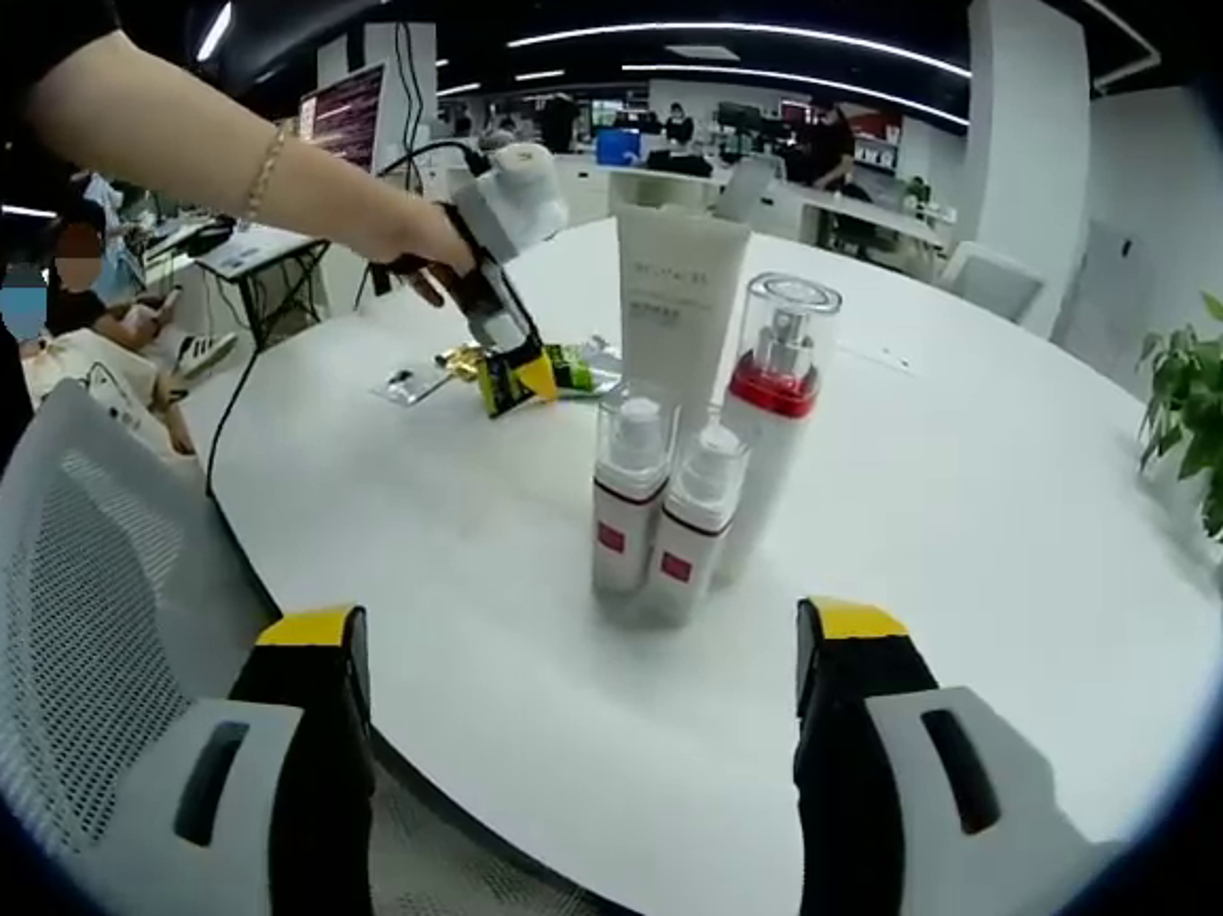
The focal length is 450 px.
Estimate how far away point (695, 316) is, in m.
0.190
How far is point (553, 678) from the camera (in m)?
0.195
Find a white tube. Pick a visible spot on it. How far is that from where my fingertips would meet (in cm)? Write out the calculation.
Where the fingertips would meet: at (619, 595), depth ≈ 12.8 cm
White tube: at (680, 257), depth ≈ 18.1 cm
Forward = object depth - fingertip depth = 18.1 - 12.8 = 5.3 cm
Right of the fingertips ≈ 3.1 cm
Down from the fingertips ≈ -12.2 cm
Total distance = √(forward² + right² + down²) = √(5.3² + 3.1² + (-12.2)²) = 13.7 cm
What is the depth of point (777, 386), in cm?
17.2
